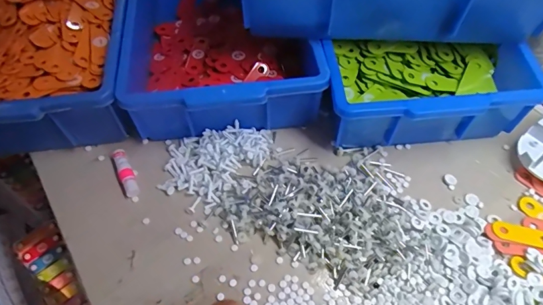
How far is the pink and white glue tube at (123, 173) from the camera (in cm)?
46.7
